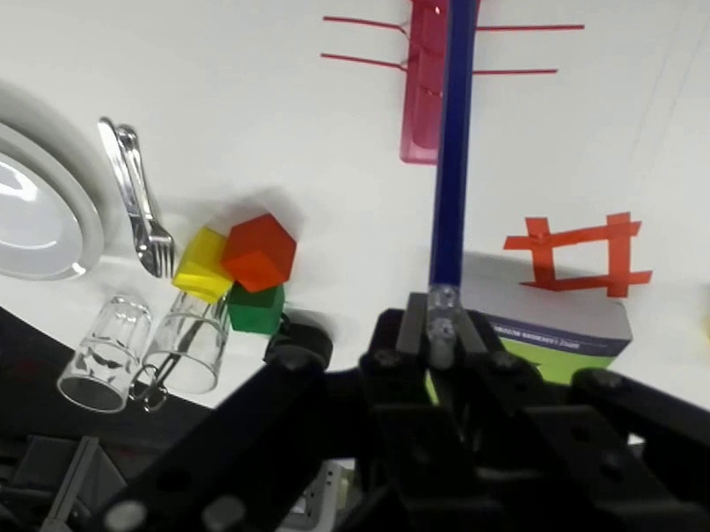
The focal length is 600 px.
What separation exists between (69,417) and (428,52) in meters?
2.885

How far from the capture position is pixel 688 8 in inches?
15.70

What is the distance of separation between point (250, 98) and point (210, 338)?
251 millimetres

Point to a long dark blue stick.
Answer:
(455, 135)

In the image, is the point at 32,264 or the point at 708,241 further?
the point at 32,264

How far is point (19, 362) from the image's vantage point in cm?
245.8

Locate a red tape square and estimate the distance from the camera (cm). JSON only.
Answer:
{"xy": [579, 256], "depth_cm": 57.2}

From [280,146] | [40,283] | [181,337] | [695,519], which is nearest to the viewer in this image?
[695,519]

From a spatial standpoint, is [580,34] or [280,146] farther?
[280,146]

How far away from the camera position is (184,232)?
60.9 centimetres

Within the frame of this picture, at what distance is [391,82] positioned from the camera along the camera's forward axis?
45.7cm

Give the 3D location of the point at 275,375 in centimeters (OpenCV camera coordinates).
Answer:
(-1.6, 2.2, 12.0)

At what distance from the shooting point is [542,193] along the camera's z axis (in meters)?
0.521

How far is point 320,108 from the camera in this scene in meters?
0.481

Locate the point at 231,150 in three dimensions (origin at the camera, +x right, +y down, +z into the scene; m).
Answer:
(-0.109, -0.102, 0.523)

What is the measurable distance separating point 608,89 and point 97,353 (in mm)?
579

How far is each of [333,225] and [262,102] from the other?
144mm

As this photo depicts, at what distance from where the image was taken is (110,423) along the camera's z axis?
109.37 inches

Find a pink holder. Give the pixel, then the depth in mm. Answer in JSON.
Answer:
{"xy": [420, 132], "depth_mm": 461}

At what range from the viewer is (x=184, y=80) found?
47.4cm
